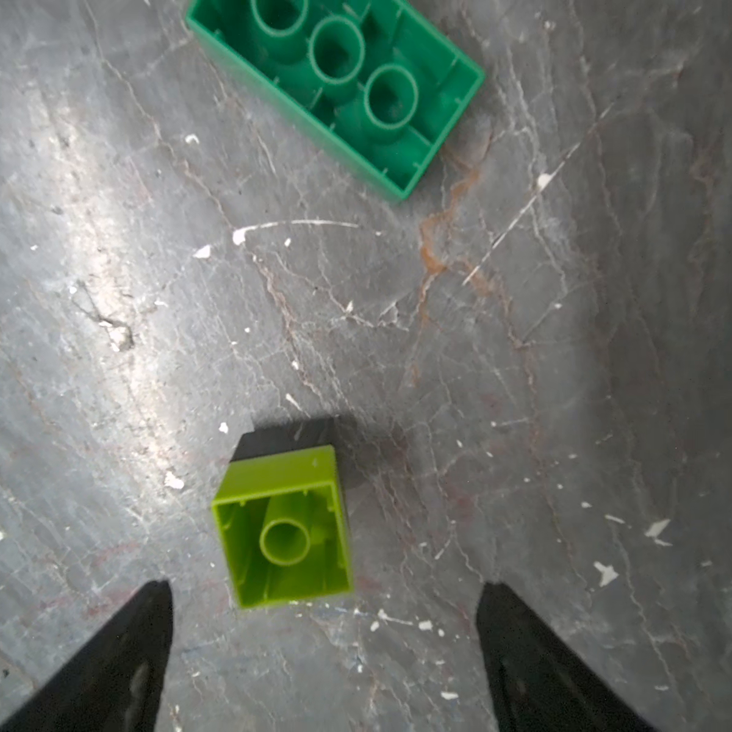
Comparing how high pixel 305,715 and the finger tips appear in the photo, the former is lower.
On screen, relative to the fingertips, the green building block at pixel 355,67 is higher.
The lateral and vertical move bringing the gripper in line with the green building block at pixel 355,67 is 4 mm right and 103 mm up.
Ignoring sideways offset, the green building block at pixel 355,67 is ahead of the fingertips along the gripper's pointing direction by 51 mm.
